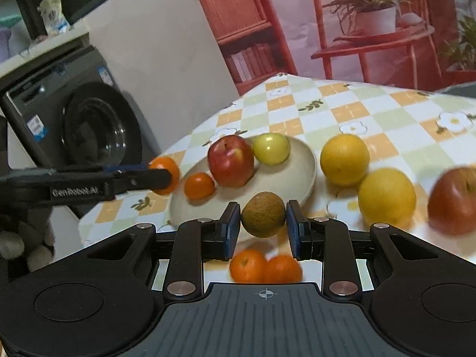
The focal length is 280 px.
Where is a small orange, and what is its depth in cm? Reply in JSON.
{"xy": [198, 187], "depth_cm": 35.4}
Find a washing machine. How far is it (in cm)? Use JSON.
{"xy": [69, 114], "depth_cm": 87.7}
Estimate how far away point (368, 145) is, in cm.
35.2
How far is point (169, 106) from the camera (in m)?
1.319
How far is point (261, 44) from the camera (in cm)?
84.4
